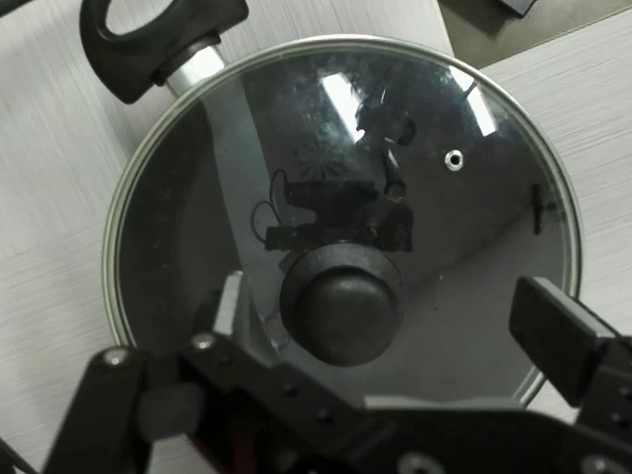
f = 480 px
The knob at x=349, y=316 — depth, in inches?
Approximately 8.2 in.

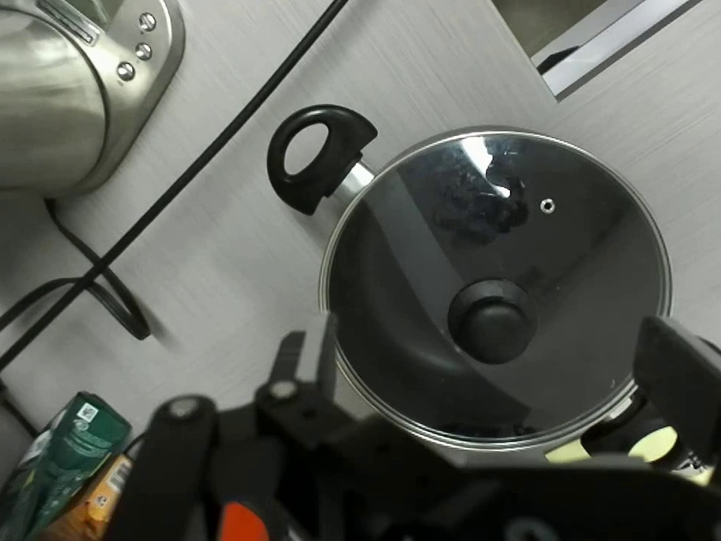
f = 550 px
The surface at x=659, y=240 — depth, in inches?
Approximately 14.2 in.

